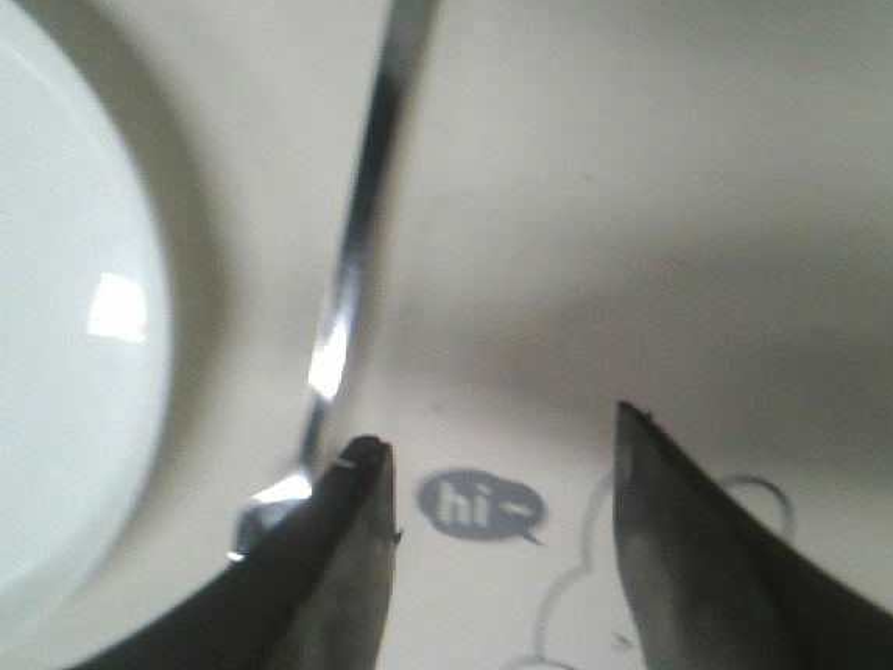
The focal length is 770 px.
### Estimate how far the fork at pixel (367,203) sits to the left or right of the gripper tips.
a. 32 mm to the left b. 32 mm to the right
a.

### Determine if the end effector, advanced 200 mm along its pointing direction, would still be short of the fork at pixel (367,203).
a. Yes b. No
b.

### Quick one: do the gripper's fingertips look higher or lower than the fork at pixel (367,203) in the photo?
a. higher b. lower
b.

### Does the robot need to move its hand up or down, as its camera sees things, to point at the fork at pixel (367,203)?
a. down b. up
b.

